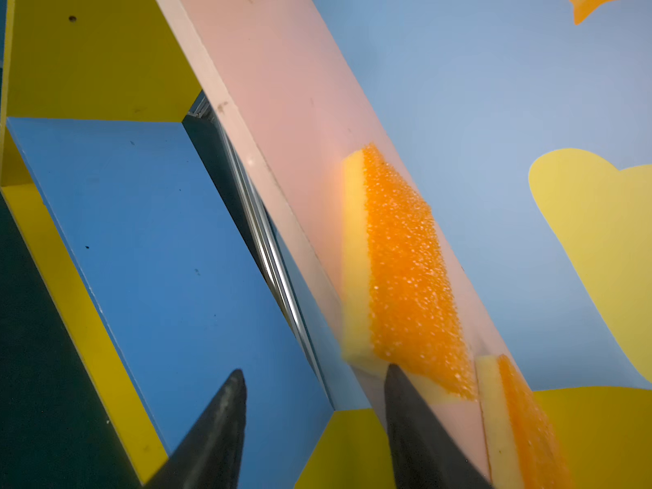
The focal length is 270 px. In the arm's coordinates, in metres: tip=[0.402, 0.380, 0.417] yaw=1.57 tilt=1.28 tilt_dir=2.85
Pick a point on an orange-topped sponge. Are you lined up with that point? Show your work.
Orange-topped sponge: at (401, 324)
Where the gripper would land if it went straight down: (67, 442)
Gap right in the picture ≈ 0.031 m
Gap up in the picture ≈ 0.019 m
Picture right, in the arm's axes = (cos(yaw), sin(yaw)) = (cos(1.57), sin(1.57)) = (0.001, 1.000)
Picture up, in the arm's axes = (-sin(yaw), cos(yaw)) = (-1.000, 0.001)
Move = gap right * picture right + gap up * picture up = 0.031 * (0.001, 1.000) + 0.019 * (-1.000, 0.001) = (-0.019, 0.031) m
New position = tip + move = (0.402, 0.380) + (-0.019, 0.031) = (0.383, 0.411) m
Distance to move = sqrt((-0.019)^2 + 0.031^2) = 0.036 m
Lined up (within 0.02 m)? 0.036 >= 0.02, so no
